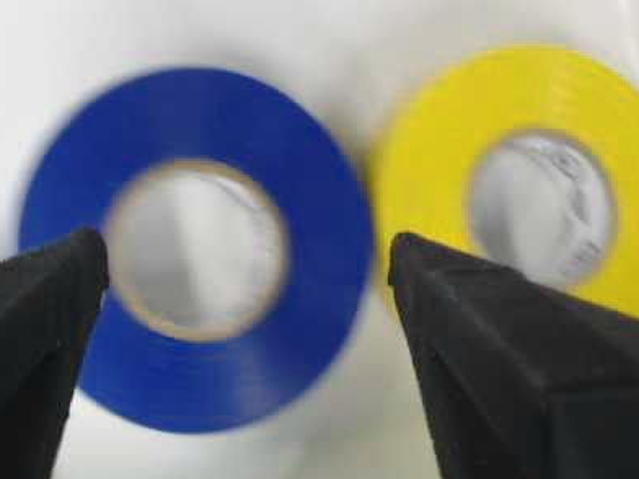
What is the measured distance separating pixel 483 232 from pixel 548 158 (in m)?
0.02

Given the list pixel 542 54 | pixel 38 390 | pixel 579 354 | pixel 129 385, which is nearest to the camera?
pixel 579 354

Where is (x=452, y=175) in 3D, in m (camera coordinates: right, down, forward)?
(0.029, -0.014, 0.232)

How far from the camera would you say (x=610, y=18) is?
0.26m

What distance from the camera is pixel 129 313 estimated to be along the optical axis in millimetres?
214

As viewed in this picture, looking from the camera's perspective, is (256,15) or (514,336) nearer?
(514,336)

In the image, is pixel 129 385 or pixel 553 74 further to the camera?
pixel 553 74

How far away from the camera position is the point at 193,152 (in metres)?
0.22

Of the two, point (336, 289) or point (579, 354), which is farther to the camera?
point (336, 289)

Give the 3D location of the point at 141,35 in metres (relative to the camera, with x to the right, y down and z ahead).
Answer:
(-0.040, -0.045, 0.233)

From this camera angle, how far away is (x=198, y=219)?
0.23 metres

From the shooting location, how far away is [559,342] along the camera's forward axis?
0.10m

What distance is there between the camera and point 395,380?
245 mm

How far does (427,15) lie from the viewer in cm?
25.0

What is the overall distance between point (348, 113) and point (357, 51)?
0.58 inches

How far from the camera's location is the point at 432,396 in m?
0.14

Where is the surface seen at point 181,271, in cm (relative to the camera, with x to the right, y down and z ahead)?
(-3.0, 0.7, 23.4)

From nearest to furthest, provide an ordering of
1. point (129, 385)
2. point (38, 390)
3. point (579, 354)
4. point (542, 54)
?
point (579, 354), point (38, 390), point (129, 385), point (542, 54)

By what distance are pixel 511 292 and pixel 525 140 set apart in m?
0.13

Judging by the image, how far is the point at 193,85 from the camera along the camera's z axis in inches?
8.50

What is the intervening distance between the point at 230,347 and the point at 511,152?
0.279ft

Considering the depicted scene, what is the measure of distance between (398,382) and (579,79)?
8.0 cm

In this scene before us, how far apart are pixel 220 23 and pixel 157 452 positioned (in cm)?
9.6
